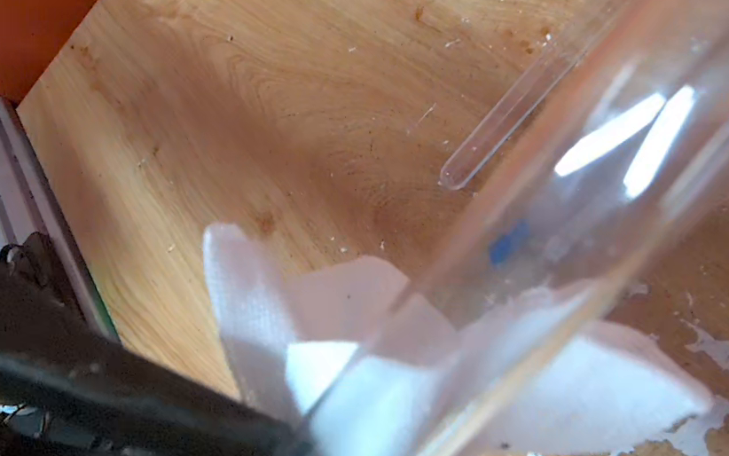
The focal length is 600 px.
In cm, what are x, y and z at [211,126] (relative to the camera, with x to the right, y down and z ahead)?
(-10.4, -6.5, 40.4)

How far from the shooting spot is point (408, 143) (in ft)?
1.025

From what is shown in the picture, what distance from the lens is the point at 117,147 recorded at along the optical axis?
0.455 metres

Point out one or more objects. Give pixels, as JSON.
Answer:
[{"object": "tissue", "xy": [368, 415]}]

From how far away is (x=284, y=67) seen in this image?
0.384 meters

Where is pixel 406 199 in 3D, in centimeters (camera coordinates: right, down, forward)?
(2.1, -1.4, 30.0)

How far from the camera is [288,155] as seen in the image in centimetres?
35.6

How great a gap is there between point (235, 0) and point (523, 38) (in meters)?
0.238

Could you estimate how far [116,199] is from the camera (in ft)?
1.415

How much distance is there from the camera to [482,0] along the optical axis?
1.046 ft

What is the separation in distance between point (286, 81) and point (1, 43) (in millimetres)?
378

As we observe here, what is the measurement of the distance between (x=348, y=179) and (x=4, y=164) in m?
0.386

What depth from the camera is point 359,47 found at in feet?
1.168

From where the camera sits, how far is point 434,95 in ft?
1.028
